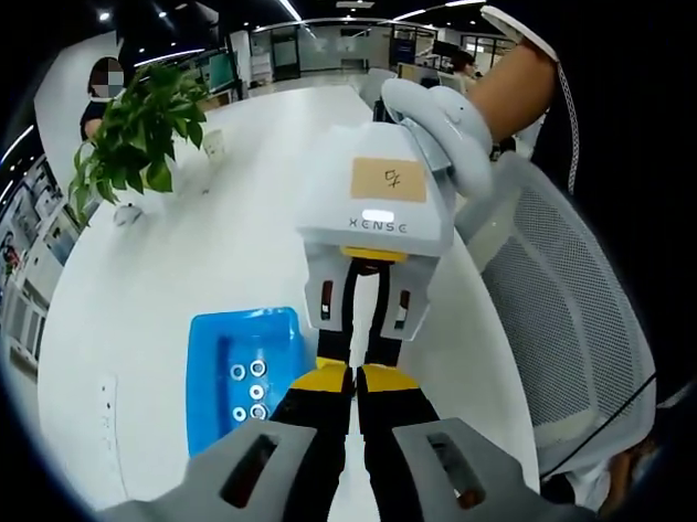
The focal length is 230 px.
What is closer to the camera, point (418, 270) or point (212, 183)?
point (418, 270)

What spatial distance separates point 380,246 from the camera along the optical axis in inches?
3.19

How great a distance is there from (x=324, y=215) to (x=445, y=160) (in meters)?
0.052

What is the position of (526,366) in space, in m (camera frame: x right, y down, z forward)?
(0.256, 0.154, 0.238)

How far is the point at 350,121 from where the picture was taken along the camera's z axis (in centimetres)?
68.4

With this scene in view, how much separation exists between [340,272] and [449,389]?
185mm

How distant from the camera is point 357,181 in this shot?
7.7cm

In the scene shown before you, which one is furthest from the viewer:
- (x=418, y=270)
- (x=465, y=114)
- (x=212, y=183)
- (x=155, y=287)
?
(x=212, y=183)

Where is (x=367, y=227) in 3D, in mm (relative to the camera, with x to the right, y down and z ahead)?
(6, -11, 77)

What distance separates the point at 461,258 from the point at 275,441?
0.333m

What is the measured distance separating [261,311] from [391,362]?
133mm

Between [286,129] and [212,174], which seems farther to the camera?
[286,129]

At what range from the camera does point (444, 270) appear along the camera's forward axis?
1.006 ft

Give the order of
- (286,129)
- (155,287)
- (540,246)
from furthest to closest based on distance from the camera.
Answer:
(286,129), (155,287), (540,246)

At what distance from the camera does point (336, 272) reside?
15.0 centimetres

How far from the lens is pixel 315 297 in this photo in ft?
0.511

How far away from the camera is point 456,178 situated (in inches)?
3.28

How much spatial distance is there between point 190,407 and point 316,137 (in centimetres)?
66.6

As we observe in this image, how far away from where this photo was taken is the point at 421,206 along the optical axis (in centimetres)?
7.5

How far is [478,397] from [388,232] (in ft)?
0.797

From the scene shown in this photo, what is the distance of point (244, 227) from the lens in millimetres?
369

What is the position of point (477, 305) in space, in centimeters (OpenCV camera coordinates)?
(17.0, 5.9, 27.1)

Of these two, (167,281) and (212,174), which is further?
(212,174)
